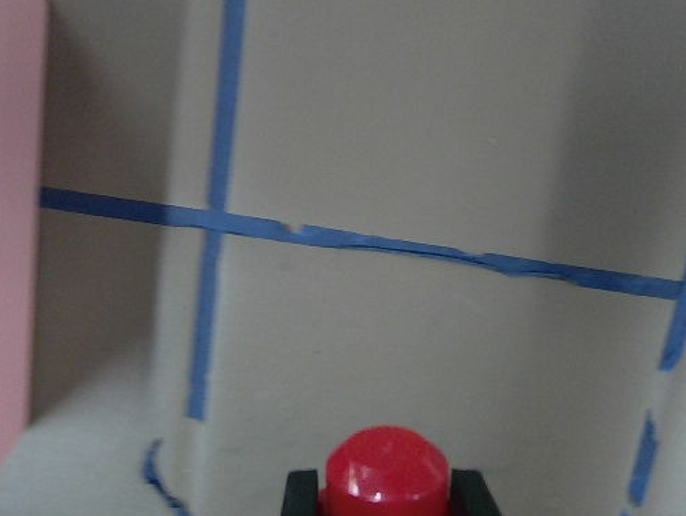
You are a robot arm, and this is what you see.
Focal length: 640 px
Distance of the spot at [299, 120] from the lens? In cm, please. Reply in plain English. In this image, the depth of the spot at [299, 120] is roughly 29.7cm.
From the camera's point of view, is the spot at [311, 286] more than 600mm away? nope
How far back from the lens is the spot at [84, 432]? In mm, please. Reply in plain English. Relative to the camera, the spot at [84, 432] sits at a depth of 326mm.
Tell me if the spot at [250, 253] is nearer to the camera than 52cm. yep
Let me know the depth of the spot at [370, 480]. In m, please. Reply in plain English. The depth of the spot at [370, 480] is 0.132m.
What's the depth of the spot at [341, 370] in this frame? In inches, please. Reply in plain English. Relative to the camera, the spot at [341, 370] sits at a depth of 12.7in.
